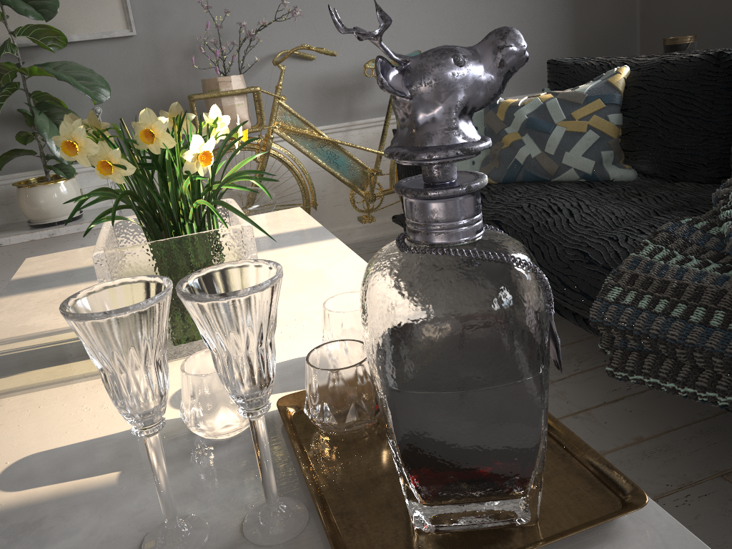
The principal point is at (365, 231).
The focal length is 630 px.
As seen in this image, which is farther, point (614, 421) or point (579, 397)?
point (579, 397)

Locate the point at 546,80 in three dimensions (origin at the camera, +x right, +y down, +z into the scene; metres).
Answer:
(0.96, -0.80, 3.36)

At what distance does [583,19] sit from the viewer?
3.35 metres

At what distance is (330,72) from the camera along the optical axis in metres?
2.99

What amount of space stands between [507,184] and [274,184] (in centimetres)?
126

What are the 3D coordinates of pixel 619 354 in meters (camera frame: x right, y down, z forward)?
(0.51, 0.25, 1.27)

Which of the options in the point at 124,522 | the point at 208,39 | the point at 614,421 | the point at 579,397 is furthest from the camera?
the point at 208,39

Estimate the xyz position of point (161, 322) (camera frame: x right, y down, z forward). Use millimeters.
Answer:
(-154, 69, 476)

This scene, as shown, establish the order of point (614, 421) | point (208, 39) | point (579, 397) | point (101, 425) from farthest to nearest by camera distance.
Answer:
point (208, 39)
point (579, 397)
point (614, 421)
point (101, 425)

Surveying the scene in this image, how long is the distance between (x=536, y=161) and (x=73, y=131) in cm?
160

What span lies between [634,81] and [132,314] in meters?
1.97

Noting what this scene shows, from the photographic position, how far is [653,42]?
11.1ft

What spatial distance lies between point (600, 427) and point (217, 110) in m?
1.11

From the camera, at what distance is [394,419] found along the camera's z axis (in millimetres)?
467

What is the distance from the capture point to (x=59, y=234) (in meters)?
2.49

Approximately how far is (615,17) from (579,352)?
231cm

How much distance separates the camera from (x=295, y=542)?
52 cm

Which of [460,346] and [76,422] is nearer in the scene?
[460,346]

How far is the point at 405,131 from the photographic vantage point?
458mm

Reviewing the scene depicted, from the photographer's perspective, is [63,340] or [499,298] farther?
[63,340]

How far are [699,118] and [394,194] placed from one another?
5.30 feet

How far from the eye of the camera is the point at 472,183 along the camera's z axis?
45 cm

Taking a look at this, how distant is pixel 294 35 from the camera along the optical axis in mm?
2900
